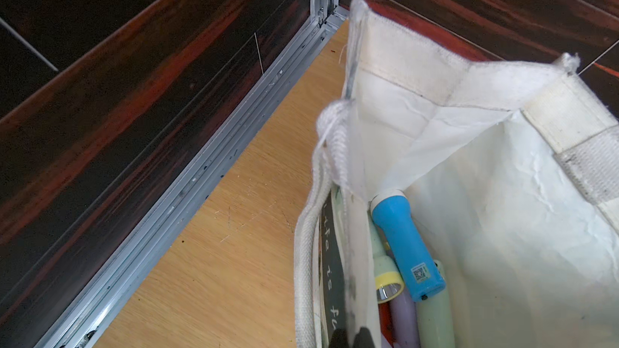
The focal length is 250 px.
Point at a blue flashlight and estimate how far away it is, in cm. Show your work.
Pixel: (424, 280)
Edges: (392, 252), (421, 238)
Size in the image = √((421 - 392)² + (252 - 238)²) = 32 px
True size ≈ 3.0 cm
Distance = focal length · true size / size in the image = 250 · 3.0 / 32 = 23.4 cm
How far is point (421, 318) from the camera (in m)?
0.25
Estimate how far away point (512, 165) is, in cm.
16.5
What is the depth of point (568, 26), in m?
0.37
